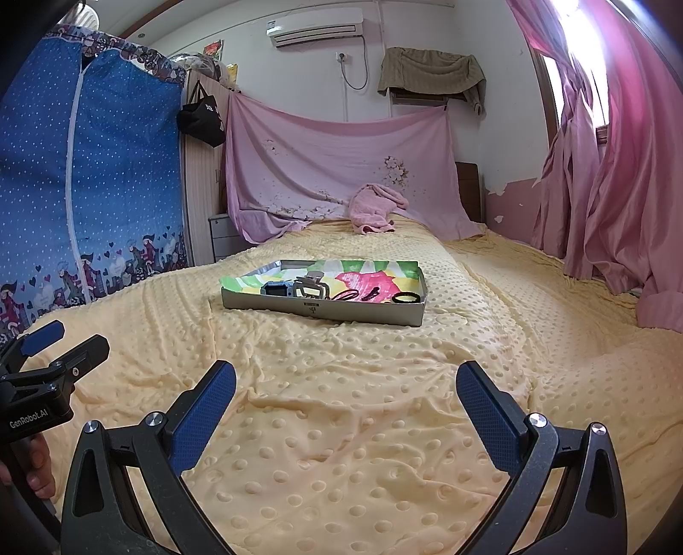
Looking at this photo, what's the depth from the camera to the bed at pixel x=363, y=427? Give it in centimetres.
20
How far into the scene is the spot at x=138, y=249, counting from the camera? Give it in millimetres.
894
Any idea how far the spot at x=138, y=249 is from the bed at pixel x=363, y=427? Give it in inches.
47
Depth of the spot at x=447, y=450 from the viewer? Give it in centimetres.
17
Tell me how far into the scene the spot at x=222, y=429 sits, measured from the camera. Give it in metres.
0.19
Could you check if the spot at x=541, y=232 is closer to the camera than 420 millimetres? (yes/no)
No.
